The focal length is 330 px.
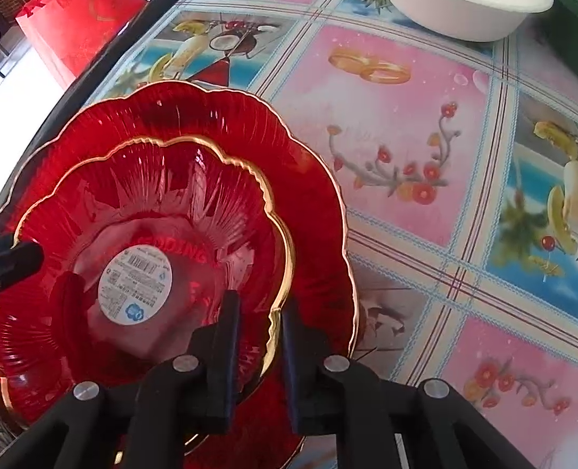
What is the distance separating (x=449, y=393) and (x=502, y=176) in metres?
0.130

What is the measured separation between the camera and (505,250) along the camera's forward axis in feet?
0.449

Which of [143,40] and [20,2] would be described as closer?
[143,40]

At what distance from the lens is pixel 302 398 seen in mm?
72

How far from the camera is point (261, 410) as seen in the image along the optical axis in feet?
0.321

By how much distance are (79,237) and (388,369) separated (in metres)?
0.171

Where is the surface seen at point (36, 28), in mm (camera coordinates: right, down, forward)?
(-398, -327, 328)

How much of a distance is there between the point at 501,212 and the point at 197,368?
154 mm

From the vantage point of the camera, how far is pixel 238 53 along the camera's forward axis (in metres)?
0.204

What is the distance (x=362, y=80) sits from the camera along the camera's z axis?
0.180m

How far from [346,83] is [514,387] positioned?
19.0 cm

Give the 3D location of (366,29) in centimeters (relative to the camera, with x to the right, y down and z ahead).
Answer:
(5.8, -14.2, 19.3)

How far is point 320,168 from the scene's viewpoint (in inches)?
4.48

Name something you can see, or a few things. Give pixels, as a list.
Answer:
- larger red glass plate [304, 185]

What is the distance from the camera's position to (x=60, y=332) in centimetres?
14.0

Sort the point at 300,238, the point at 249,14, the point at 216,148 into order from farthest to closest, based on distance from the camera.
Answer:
the point at 249,14
the point at 216,148
the point at 300,238

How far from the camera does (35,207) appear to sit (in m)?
0.142

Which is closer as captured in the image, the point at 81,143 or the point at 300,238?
the point at 300,238
